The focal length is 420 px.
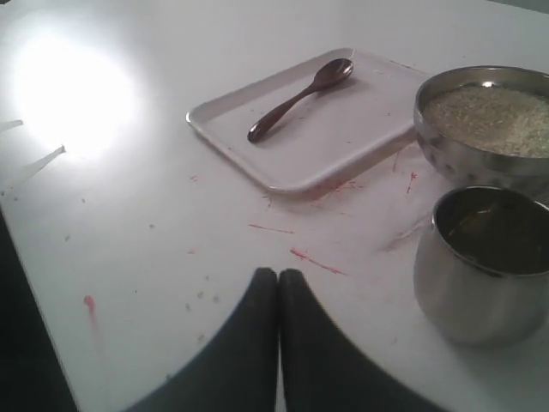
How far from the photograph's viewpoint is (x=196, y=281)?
0.300 meters

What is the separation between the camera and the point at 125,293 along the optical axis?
11.63 inches

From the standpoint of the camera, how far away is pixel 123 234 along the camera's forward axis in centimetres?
34.2

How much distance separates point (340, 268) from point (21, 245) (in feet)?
0.822

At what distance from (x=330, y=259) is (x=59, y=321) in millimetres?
188

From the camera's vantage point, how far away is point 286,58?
58.7 cm

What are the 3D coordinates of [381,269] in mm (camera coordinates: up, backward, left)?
(-59, -300, -76)

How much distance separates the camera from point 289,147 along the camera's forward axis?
42.2cm

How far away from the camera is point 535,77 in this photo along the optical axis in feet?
1.216

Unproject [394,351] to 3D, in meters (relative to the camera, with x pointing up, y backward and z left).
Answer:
(-0.098, -0.253, -0.072)

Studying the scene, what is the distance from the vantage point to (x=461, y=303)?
22.9 centimetres

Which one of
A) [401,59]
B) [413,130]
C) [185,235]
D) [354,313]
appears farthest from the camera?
[401,59]

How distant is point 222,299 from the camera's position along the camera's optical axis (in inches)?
11.27

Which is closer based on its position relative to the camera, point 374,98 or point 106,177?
point 106,177

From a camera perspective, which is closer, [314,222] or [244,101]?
[314,222]

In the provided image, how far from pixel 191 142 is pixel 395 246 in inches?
9.25

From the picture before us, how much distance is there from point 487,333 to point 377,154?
7.93 inches

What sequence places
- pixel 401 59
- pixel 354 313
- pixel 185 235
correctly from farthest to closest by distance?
pixel 401 59
pixel 185 235
pixel 354 313

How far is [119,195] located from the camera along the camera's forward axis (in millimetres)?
380

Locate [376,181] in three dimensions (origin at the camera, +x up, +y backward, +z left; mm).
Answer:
(4, -374, -91)

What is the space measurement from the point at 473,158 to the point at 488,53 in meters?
0.332

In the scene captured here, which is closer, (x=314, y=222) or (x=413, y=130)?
(x=314, y=222)

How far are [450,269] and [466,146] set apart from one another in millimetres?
113
